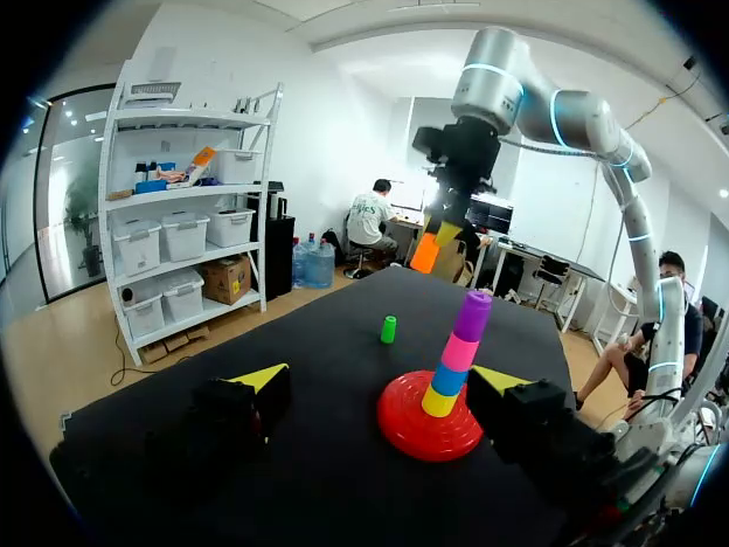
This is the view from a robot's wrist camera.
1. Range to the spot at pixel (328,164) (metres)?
2.52 m
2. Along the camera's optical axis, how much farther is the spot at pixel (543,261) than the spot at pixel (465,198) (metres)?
1.60 m
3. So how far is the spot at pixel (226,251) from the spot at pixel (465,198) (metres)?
1.45 m
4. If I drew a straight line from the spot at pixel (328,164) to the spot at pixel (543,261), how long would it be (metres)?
2.45 m
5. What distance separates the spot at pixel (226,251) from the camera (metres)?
1.35 m
